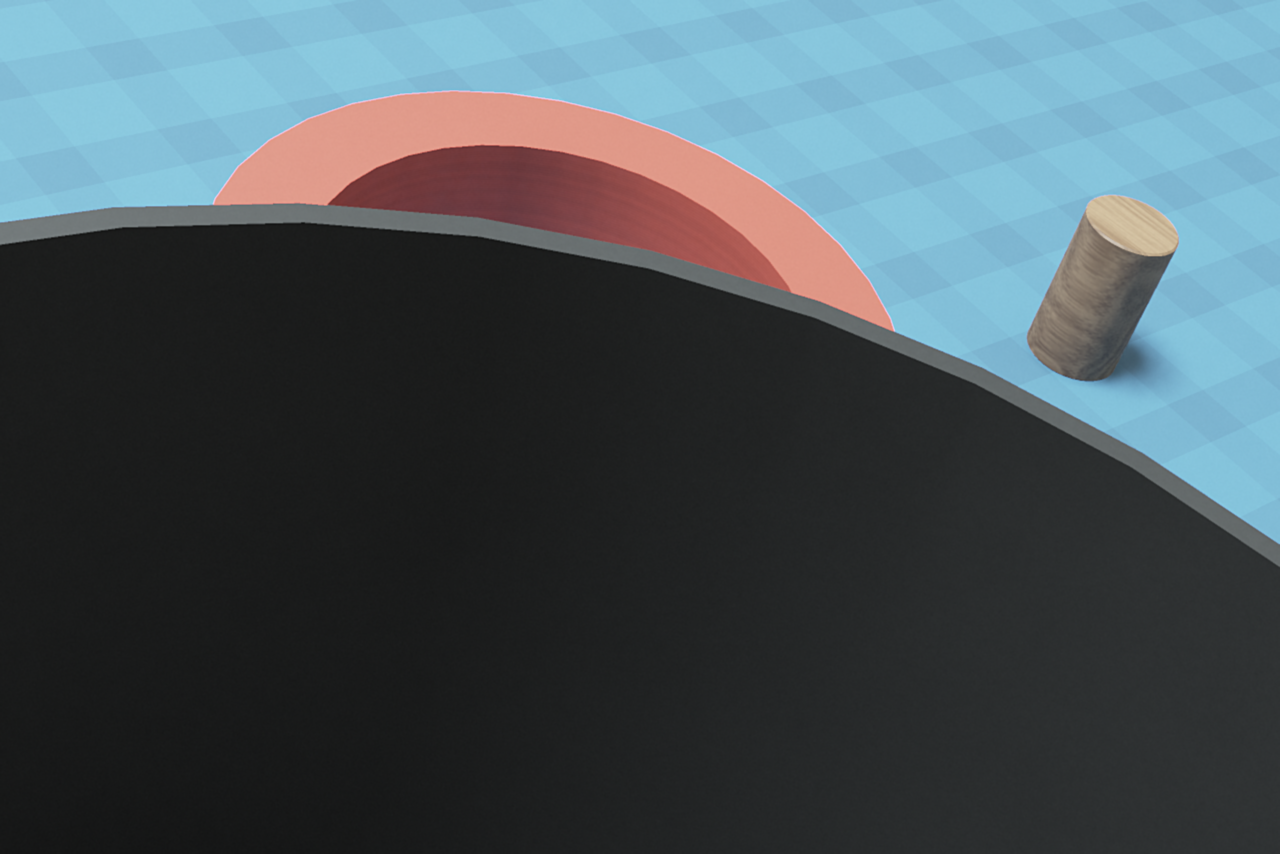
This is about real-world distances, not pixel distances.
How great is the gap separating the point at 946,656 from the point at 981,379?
1.32 inches

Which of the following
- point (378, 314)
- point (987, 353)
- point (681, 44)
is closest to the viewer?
point (378, 314)

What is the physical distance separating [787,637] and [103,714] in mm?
76

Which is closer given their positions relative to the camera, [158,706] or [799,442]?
[799,442]

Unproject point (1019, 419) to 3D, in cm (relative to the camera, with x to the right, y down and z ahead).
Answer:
(3.7, -0.1, 20.6)

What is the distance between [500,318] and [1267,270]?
0.958 feet

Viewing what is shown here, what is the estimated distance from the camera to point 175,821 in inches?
9.93

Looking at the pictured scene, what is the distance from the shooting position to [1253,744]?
0.205 meters

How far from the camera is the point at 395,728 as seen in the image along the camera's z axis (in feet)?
0.816

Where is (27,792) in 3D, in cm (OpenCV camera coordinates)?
(-6.9, 4.1, 23.8)

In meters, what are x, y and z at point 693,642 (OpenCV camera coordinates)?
(0.006, 0.024, 0.236)

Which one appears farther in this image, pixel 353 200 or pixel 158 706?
pixel 353 200

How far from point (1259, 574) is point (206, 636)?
0.111 meters

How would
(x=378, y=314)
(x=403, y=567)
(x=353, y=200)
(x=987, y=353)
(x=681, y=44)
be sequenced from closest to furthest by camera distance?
(x=378, y=314) → (x=403, y=567) → (x=353, y=200) → (x=987, y=353) → (x=681, y=44)

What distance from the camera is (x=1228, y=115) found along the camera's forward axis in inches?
20.01

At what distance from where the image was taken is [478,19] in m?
0.456

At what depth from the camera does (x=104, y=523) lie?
0.216 m

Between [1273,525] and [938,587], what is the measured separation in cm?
19.3

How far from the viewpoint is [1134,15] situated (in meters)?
0.535

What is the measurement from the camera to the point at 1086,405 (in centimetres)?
40.6

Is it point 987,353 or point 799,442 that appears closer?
point 799,442

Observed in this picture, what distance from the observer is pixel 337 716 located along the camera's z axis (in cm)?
24.6
